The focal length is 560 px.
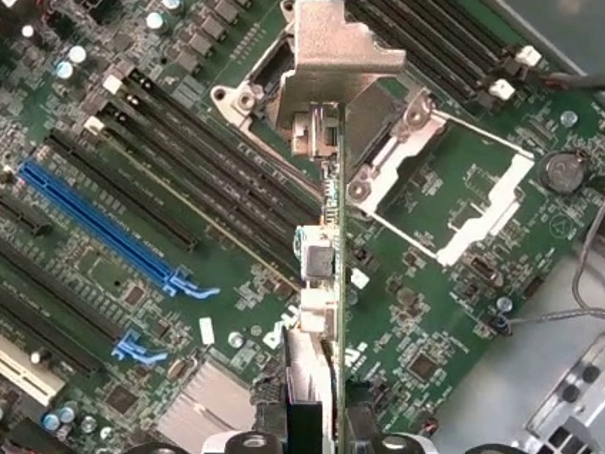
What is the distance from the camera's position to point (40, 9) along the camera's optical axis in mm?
268

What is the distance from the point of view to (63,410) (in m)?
0.28

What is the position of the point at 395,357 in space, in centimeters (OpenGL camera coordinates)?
(4.9, -6.8, -29.5)

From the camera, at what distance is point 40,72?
27.4 cm

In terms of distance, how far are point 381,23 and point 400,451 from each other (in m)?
0.23

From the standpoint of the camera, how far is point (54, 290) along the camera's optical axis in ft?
0.90

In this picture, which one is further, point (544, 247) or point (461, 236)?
point (544, 247)

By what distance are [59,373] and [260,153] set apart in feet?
0.50

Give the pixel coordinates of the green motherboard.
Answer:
(440,331)

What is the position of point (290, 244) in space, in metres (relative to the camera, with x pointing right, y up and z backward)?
(-0.006, -0.009, -0.283)

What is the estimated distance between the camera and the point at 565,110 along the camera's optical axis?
0.966ft

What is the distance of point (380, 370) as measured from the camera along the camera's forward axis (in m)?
0.29

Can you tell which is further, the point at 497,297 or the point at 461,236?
the point at 497,297

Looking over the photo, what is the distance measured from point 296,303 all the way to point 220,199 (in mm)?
66

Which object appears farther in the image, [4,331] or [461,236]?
[4,331]

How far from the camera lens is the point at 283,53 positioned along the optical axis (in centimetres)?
28.0

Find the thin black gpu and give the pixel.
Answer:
(326, 274)

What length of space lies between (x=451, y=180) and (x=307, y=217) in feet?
0.25

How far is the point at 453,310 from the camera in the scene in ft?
0.97
